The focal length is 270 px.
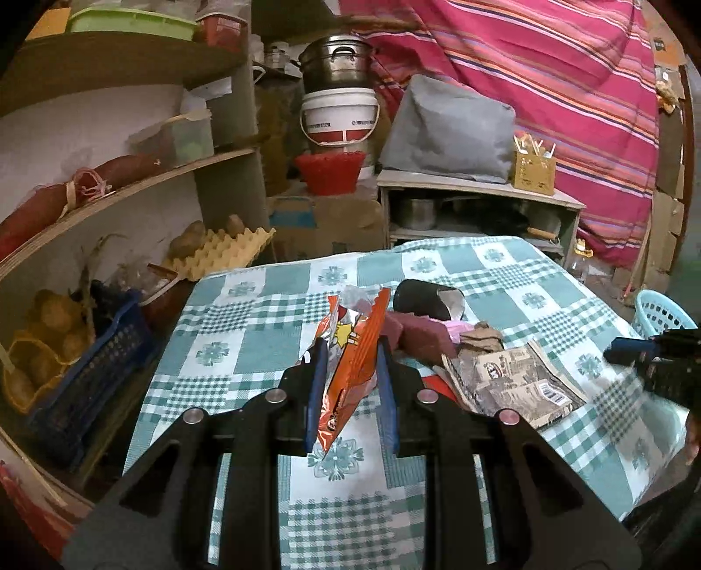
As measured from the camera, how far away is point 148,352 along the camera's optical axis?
38.7 cm

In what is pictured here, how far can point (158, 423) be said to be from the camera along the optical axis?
0.212 metres

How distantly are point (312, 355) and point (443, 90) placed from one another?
0.994 metres

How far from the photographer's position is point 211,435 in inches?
2.40

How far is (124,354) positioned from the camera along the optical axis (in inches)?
12.94

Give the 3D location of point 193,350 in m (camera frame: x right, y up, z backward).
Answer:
(-0.215, -0.098, -0.317)

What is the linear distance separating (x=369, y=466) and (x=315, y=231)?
2.319 ft

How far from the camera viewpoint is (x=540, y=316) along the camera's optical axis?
0.327 metres

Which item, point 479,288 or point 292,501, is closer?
point 292,501

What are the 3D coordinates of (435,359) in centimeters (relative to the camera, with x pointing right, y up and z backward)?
(8.0, -7.5, -23.6)

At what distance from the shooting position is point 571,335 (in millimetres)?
282

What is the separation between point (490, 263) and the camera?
466 mm

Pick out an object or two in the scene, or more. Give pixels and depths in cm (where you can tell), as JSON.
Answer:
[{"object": "striped curtain", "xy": [570, 88]}, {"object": "orange snack wrapper", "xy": [355, 364], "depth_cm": 10.9}, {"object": "grey printed wrapper", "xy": [513, 386], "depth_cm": 18.0}, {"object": "low cabinet", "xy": [473, 206], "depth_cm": 105.0}, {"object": "pink wrapper", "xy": [458, 329], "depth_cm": 25.5}, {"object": "dark pouch", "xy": [421, 301], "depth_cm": 29.8}]

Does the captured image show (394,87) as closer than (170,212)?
No

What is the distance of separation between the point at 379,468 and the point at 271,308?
0.897 feet

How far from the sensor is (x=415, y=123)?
0.840 metres

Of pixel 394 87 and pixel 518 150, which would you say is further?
pixel 394 87

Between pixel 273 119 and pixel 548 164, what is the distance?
98.4 cm
